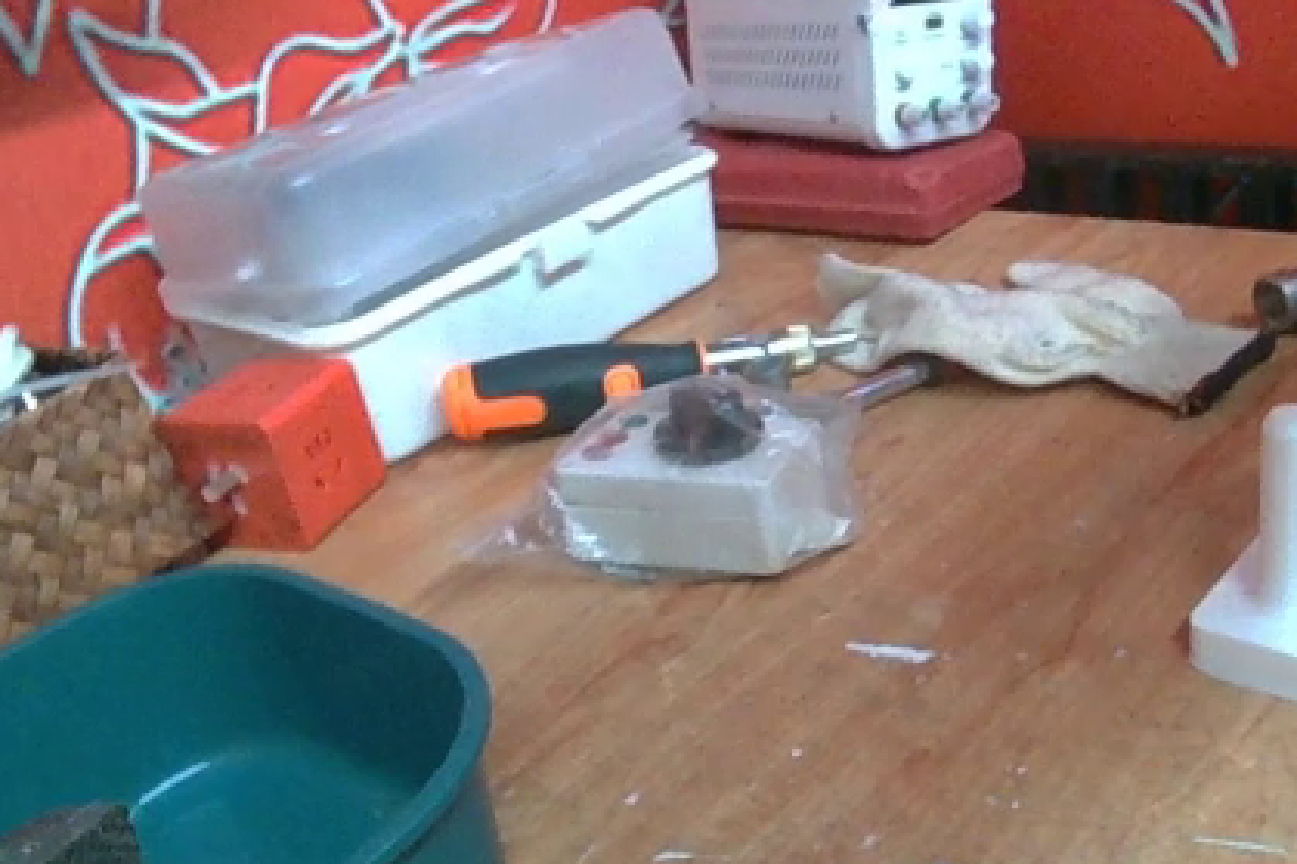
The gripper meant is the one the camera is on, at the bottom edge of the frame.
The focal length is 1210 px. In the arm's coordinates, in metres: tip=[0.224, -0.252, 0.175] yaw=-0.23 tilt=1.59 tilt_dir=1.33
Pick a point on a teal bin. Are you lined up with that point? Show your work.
Teal bin: at (283, 729)
Spot straight below the gripper: below the image
Error right in the image ≈ -0.158 m
Error up in the image ≈ 0.220 m
Image right, in the arm's axes = (cos(yaw), sin(yaw)) = (cos(-0.23), sin(-0.23)) = (0.974, -0.228)
Image up, in the arm's axes = (-sin(yaw), cos(yaw)) = (0.228, 0.974)
Move = error right × image right + error up × image up = -0.158 × (0.974, -0.228) + 0.220 × (0.228, 0.974) = (-0.104, 0.250) m
New position = tip + move = (0.224, -0.252) + (-0.104, 0.250) = (0.120, -0.002) m
Length of the move = √((-0.104)² + 0.250²) = 0.271 m
Lined up (within 0.02 m)? 0.271 ≥ 0.02, so no
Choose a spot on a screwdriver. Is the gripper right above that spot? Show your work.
Screwdriver: at (540, 391)
Spot straight below the gripper: below the image
Error right in the image ≈ -0.101 m
Error up in the image ≈ 0.415 m
Image right, in the arm's axes = (cos(yaw), sin(yaw)) = (cos(-0.23), sin(-0.23)) = (0.974, -0.228)
Image up, in the arm's axes = (-sin(yaw), cos(yaw)) = (0.228, 0.974)
Move = error right × image right + error up × image up = -0.101 × (0.974, -0.228) + 0.415 × (0.228, 0.974) = (-0.004, 0.427) m
New position = tip + move = (0.224, -0.252) + (-0.004, 0.427) = (0.220, 0.175) m
Length of the move = √((-0.004)² + 0.427²) = 0.427 m
Lined up (within 0.02 m)? 0.427 ≥ 0.02, so no
